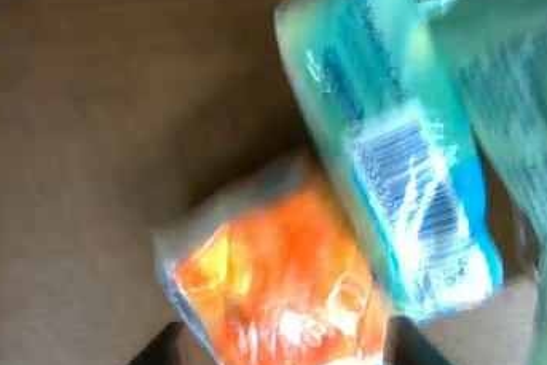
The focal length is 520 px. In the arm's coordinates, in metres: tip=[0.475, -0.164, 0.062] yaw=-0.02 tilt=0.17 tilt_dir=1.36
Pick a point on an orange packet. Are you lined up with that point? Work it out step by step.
Orange packet: pixel (278, 298)
Spot straight below the gripper: (285, 260)
Gap right in the image: about -0.001 m
Gap up in the image: about -0.010 m
Image right, in the arm's axes = (cos(yaw), sin(yaw)) = (cos(-0.02), sin(-0.02)) = (1.000, -0.020)
Image up, in the arm's axes = (-sin(yaw), cos(yaw)) = (0.020, 1.000)
Move = gap right * image right + gap up * image up = -0.001 * (1.000, -0.020) + (-0.010) * (0.020, 1.000) = (-0.001, -0.010) m
Goal = tip + move = (0.475, -0.164) + (-0.001, -0.010) = (0.474, -0.174) m
Length of the move = sqrt((-0.001)^2 + (-0.010)^2) = 0.010 m
Lined up (within 0.02 m)? 0.010 < 0.02, so yes
